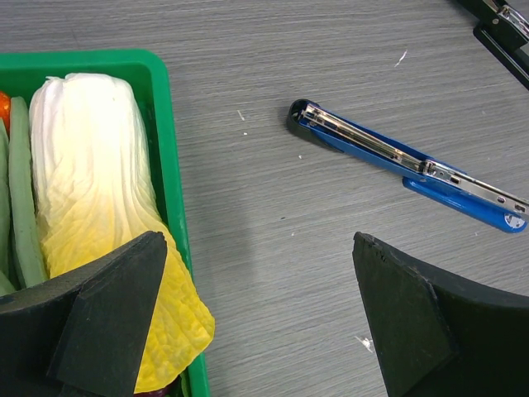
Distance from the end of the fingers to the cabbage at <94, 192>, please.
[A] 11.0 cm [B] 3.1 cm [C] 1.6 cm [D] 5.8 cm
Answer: [A] 11.0 cm
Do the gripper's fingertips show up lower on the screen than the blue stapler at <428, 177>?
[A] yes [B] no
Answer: [A] yes
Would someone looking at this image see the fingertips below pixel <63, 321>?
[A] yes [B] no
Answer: [B] no
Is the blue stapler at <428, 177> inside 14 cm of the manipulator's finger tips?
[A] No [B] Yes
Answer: [A] No
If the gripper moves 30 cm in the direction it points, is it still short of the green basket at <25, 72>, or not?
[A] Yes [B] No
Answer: [B] No
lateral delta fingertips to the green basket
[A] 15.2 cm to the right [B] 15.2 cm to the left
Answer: [B] 15.2 cm to the left
